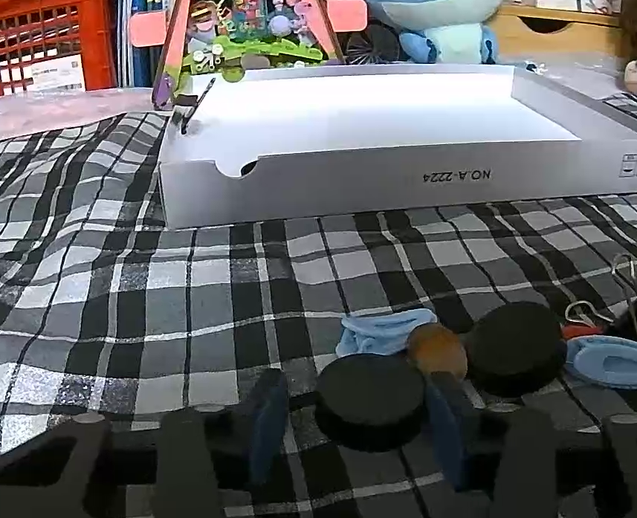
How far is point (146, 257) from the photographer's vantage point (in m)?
0.235

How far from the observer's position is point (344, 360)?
17.0cm

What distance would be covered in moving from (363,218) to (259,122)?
0.539 feet

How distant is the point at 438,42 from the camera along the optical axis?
0.500 metres

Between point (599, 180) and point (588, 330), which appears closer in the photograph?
point (588, 330)

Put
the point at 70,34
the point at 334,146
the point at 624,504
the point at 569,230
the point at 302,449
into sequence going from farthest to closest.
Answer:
the point at 70,34 > the point at 334,146 > the point at 569,230 > the point at 302,449 > the point at 624,504

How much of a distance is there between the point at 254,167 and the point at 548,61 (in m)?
0.498

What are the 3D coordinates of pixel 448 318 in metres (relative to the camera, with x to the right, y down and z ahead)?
(0.049, 0.022, 0.204)

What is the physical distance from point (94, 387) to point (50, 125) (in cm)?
35.6

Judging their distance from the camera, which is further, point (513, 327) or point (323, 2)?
point (323, 2)

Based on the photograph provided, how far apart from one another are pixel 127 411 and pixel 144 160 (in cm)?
21.9

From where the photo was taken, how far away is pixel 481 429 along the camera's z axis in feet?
0.311

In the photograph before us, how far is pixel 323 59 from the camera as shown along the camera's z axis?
49.4 centimetres

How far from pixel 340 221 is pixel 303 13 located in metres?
0.279

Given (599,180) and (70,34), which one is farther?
(70,34)

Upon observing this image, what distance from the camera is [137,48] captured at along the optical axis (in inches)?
21.49

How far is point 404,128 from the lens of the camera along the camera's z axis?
1.286ft

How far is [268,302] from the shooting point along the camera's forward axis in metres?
0.213

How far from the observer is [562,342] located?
16.8 centimetres

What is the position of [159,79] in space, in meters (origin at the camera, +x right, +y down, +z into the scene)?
(-0.147, -0.162, 0.474)

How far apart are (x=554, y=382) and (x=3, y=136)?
0.464 m

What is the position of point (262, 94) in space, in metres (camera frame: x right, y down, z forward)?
(-0.048, -0.138, 0.452)

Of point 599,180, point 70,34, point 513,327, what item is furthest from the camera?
point 70,34
